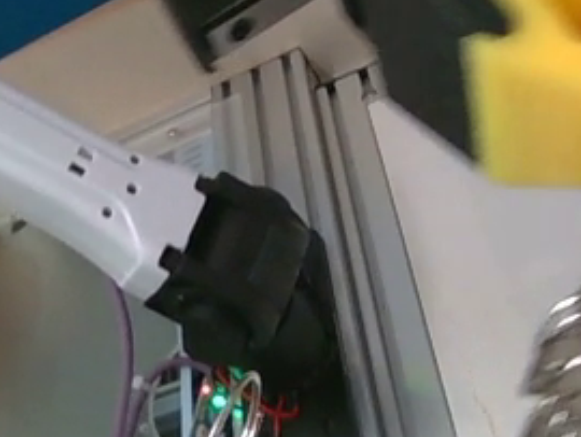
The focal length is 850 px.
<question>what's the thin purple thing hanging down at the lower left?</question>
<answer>a purple cable</answer>
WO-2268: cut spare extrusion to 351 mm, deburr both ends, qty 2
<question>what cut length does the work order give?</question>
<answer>351 mm</answer>
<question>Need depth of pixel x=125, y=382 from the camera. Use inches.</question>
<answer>23.2 in</answer>
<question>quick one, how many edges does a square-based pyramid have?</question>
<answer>8 edges</answer>
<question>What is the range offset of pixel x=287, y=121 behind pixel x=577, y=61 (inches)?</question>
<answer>23.3 in</answer>
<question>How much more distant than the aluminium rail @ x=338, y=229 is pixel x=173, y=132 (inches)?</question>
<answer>6.1 in</answer>
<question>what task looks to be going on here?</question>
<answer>no clear task, nothing visibly being handled</answer>
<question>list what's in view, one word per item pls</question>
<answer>arm, rails, wires, lights, wall</answer>
